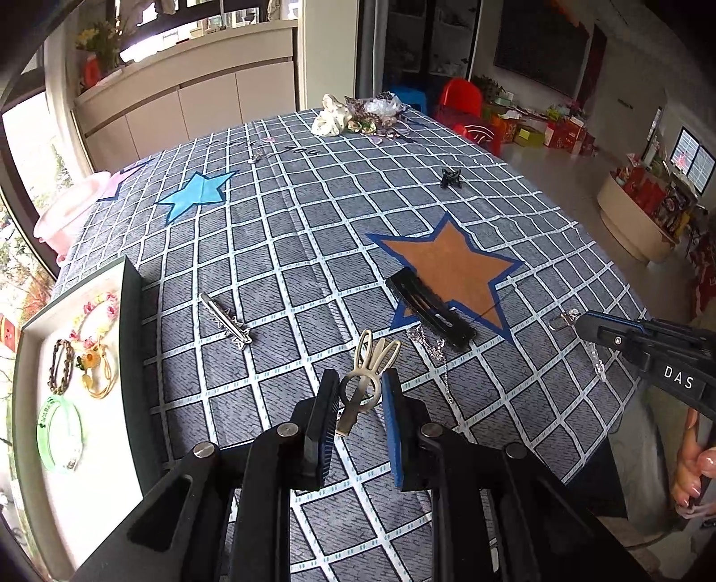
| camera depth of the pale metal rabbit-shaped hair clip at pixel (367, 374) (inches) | 5 |
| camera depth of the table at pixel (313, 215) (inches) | 11 |
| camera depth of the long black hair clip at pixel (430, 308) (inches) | 8 |
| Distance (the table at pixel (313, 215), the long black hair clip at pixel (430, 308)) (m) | 0.16 |
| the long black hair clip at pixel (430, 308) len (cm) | 8 |
